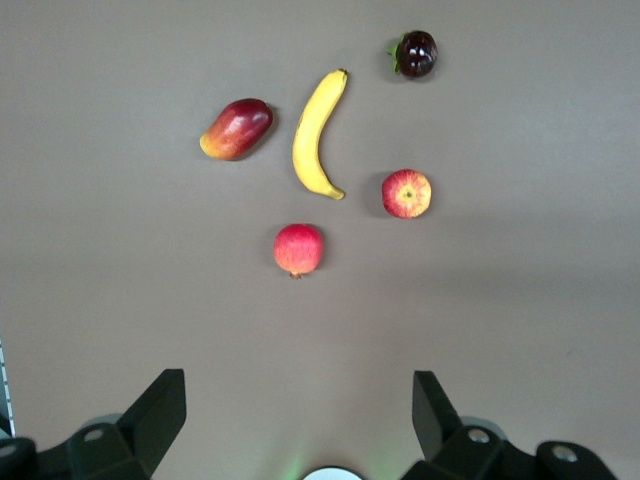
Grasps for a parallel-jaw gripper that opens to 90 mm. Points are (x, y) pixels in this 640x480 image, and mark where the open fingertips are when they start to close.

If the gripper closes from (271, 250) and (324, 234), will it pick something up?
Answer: Yes

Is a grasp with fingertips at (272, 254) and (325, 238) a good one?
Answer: Yes

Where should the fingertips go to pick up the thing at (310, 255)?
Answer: [[276, 230], [322, 264]]

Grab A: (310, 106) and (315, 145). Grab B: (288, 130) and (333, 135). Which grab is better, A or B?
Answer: B

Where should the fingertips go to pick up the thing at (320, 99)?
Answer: [[290, 135], [328, 136]]

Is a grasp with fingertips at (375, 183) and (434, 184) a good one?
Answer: Yes

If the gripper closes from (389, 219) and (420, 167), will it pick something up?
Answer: Yes

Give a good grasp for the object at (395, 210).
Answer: [[387, 217], [422, 167]]

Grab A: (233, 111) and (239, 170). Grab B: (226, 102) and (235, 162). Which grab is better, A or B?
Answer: B

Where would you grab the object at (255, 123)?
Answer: [[218, 110], [258, 150]]

